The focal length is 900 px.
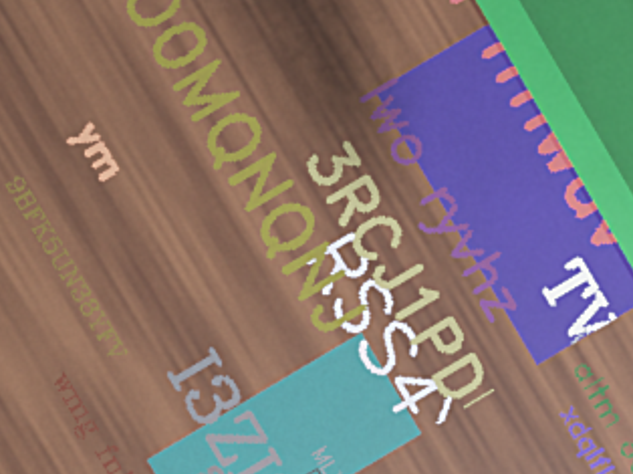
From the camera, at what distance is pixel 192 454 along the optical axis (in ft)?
0.786

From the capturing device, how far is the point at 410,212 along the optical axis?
9.44 inches

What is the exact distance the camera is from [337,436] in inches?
9.36

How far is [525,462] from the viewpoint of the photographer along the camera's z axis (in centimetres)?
23.4

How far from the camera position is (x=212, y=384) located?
0.789 feet

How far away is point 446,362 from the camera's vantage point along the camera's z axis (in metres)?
0.237

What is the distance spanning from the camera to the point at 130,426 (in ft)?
0.791
